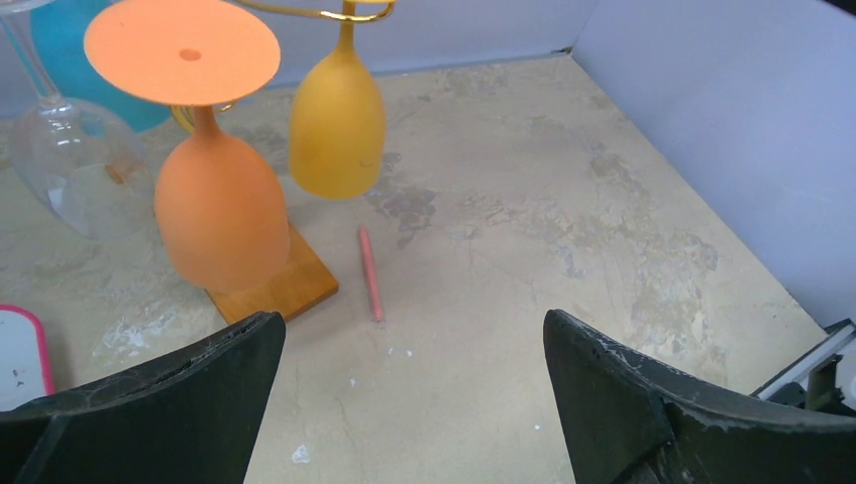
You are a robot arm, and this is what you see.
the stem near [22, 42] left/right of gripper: left
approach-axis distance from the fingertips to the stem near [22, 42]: 6 in
